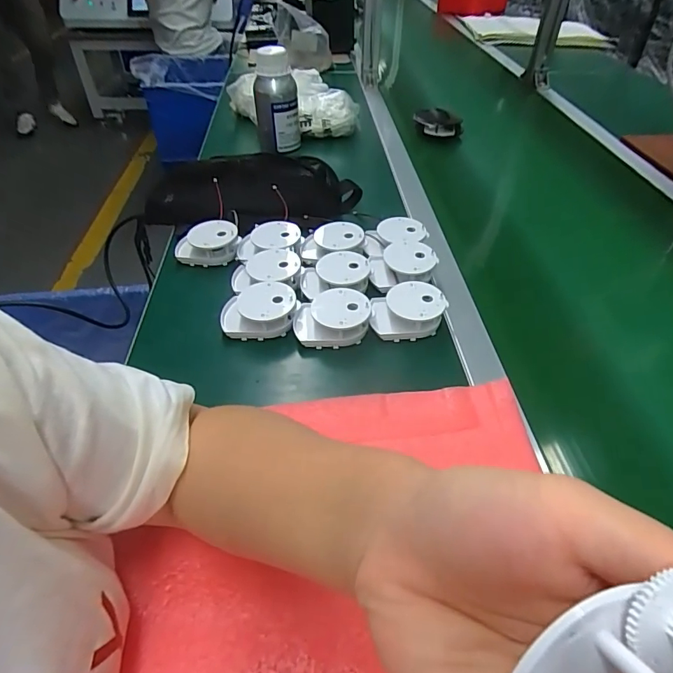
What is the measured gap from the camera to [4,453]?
212 mm

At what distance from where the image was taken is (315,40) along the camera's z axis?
1.202 metres

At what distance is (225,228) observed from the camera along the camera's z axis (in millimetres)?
591

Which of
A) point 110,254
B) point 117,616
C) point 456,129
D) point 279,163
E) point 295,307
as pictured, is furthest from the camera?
point 456,129

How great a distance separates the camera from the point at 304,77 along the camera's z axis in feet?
3.100

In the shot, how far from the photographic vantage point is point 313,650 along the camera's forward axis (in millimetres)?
286

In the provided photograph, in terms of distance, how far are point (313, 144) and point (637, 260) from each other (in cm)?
66.7

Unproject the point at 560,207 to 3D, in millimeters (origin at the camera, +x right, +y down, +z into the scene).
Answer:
(441, -256, 872)

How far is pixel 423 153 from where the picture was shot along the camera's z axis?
0.943 metres

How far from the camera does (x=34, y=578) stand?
211mm

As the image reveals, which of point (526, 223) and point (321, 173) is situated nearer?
point (321, 173)

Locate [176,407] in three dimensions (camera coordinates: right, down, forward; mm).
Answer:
(-100, 44, 286)

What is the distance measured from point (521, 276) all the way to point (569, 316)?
137 mm

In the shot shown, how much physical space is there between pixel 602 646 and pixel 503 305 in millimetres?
1041

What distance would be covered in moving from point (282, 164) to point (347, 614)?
56.2 centimetres

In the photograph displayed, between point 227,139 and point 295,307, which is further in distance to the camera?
point 227,139

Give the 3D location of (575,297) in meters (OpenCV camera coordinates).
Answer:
(0.521, -0.086, 0.971)

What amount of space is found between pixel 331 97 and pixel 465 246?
43.3 centimetres

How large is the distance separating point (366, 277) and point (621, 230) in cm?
61.1

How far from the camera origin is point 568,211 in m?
0.869

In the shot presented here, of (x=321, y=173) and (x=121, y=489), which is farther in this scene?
(x=321, y=173)

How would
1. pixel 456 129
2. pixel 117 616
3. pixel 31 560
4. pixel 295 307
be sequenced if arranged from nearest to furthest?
pixel 31 560, pixel 117 616, pixel 295 307, pixel 456 129

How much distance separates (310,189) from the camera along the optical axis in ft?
2.175
